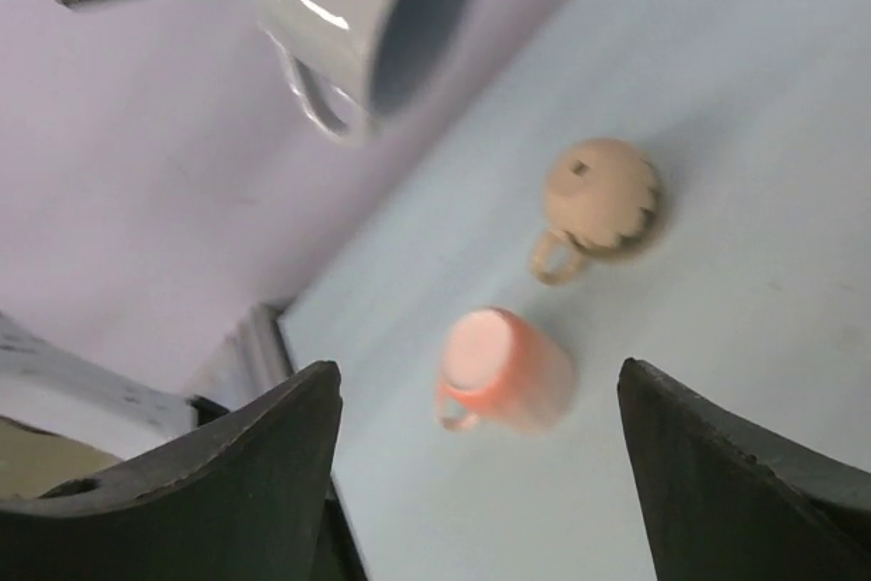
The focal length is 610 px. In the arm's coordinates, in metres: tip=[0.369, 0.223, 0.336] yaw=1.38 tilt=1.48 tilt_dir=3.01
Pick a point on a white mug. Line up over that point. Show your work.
White mug: pixel (363, 14)
Spot straight below the gripper: (775, 566)
Error right in the picture ~ -0.025 m
Error up in the picture ~ 0.128 m
Picture right, in the arm's axes = (cos(yaw), sin(yaw)) = (cos(1.38), sin(1.38)) = (0.190, 0.982)
Picture up, in the arm's axes = (-sin(yaw), cos(yaw)) = (-0.982, 0.190)
Move = error right * picture right + error up * picture up = -0.025 * (0.190, 0.982) + 0.128 * (-0.982, 0.190) = (-0.130, 0.000) m
Target = tip + move = (0.369, 0.223) + (-0.130, 0.000) = (0.239, 0.223) m
Distance to move = sqrt((-0.130)**2 + 0.000**2) = 0.130 m
Already lined up (within 0.02 m)? 0.130 >= 0.02, so no
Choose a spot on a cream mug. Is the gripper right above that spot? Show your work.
Cream mug: pixel (604, 183)
Spot straight below the gripper: (775, 566)
Error right in the picture ~ -0.042 m
Error up in the picture ~ 0.275 m
Picture right, in the arm's axes = (cos(yaw), sin(yaw)) = (cos(1.38), sin(1.38)) = (0.190, 0.982)
Picture up, in the arm's axes = (-sin(yaw), cos(yaw)) = (-0.982, 0.190)
Move = error right * picture right + error up * picture up = -0.042 * (0.190, 0.982) + 0.275 * (-0.982, 0.190) = (-0.278, 0.011) m
Target = tip + move = (0.369, 0.223) + (-0.278, 0.011) = (0.091, 0.234) m
Distance to move = sqrt((-0.278)**2 + 0.011**2) = 0.278 m
Lined up (within 0.02 m)? 0.278 >= 0.02, so no
